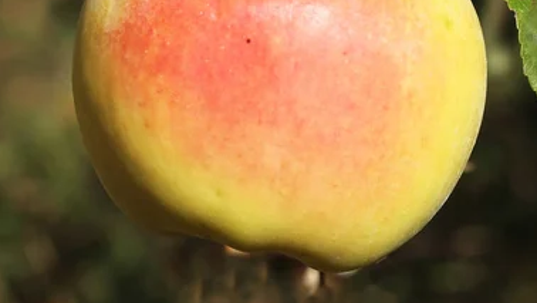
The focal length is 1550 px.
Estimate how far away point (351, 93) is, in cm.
27.6
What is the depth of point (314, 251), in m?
0.29
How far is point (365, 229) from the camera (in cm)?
28.7
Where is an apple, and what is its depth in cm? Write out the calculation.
Position in the image: (277, 86)
Edges: (76, 46), (479, 125)
Apparent span = sqrt((479 - 76)**2 + (125 - 46)**2) = 411 px
Physical span ~ 7.4 cm
Distance from the camera = focal length * physical span / apparent span = 1550 * 7.4 / 411 = 27.9 cm
